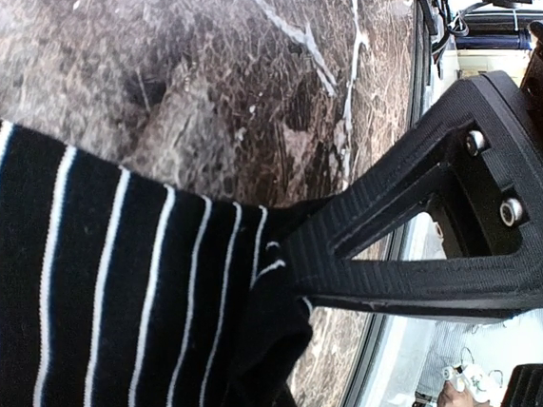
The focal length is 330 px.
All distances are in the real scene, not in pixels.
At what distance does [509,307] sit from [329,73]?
10.4 cm

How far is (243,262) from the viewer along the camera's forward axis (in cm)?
8.6

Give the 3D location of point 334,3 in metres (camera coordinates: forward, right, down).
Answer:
(0.125, 0.029, -0.088)

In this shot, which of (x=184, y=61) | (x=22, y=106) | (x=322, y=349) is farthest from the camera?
(x=322, y=349)

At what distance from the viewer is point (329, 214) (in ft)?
0.29

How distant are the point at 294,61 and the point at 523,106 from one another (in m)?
0.07

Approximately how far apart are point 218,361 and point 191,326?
1.5 centimetres

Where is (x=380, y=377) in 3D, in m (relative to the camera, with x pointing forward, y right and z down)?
(0.235, 0.093, 0.143)

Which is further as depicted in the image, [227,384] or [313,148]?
[313,148]

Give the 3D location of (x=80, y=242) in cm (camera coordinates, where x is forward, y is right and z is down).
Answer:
(4.9, -3.3, 0.7)

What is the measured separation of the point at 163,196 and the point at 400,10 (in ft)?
0.84

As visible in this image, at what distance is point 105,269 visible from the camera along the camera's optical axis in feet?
0.17

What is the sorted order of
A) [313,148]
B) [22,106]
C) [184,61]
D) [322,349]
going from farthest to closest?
[322,349] → [313,148] → [184,61] → [22,106]

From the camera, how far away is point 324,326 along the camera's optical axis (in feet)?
0.46

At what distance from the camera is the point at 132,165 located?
60mm

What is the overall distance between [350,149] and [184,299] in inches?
4.02

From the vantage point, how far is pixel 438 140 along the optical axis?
0.08m

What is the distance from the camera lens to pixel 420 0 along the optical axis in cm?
28.9

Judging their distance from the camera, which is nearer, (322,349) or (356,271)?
(356,271)

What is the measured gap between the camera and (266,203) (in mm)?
96

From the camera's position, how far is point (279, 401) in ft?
0.22

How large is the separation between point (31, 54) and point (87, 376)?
60 mm
